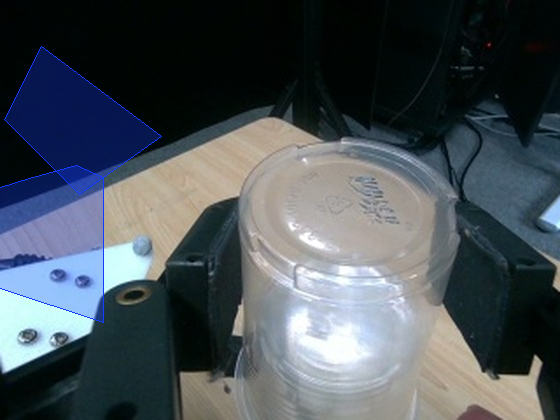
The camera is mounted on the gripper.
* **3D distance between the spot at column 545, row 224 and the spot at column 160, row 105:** 4.4 ft.
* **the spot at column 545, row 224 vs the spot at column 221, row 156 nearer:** The spot at column 221, row 156.
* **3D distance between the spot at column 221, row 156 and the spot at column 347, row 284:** 1.5 ft.
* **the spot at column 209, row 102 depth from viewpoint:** 4.6 ft.
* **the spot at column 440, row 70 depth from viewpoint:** 4.4 ft.
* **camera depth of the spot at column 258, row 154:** 1.7 ft.
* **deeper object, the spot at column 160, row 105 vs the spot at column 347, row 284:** The spot at column 160, row 105.
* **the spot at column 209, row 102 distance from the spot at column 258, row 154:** 3.2 ft.
